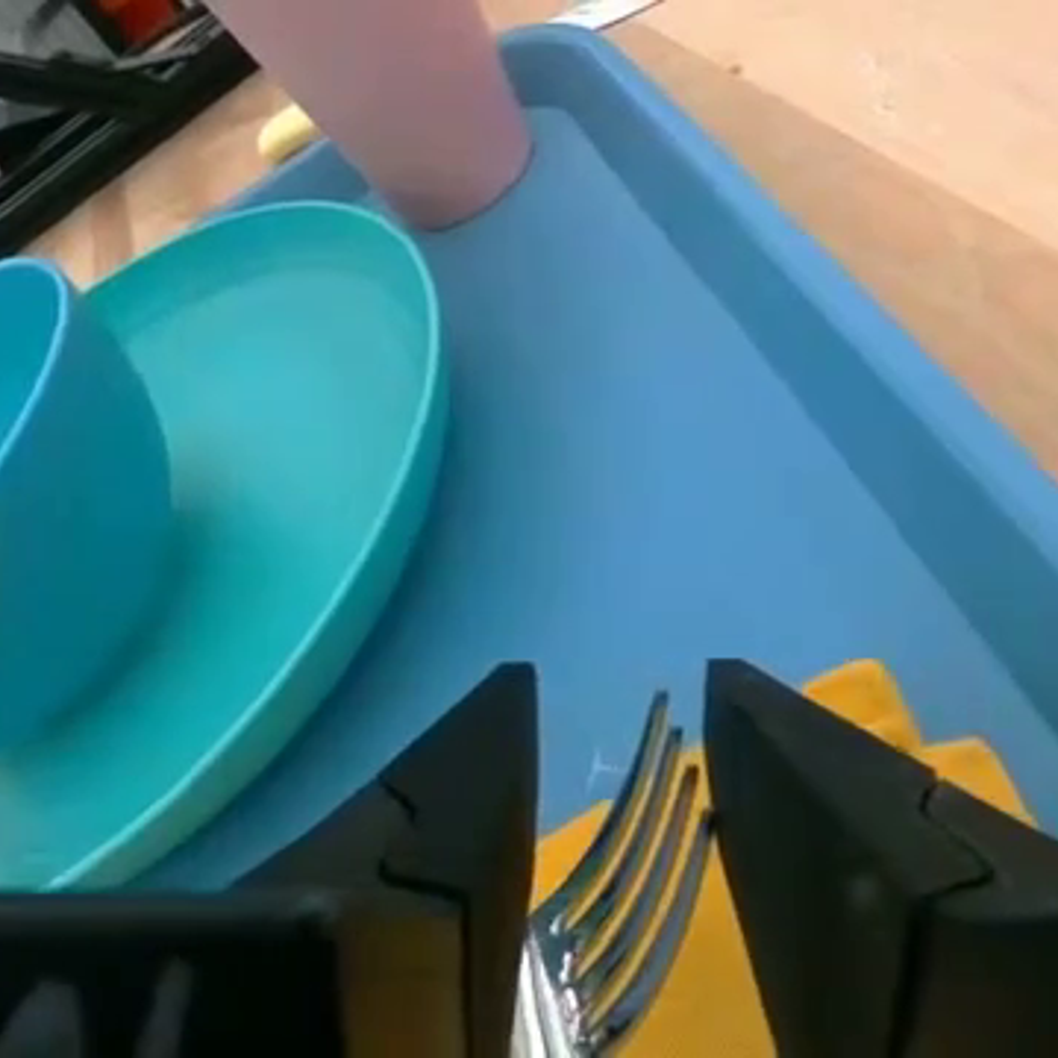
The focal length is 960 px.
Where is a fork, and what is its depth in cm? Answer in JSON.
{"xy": [609, 924], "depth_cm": 14.6}
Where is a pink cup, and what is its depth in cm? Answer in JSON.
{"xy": [386, 63], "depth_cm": 28.5}
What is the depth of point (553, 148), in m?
0.334
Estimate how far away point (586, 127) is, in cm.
32.6
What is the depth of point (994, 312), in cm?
20.9
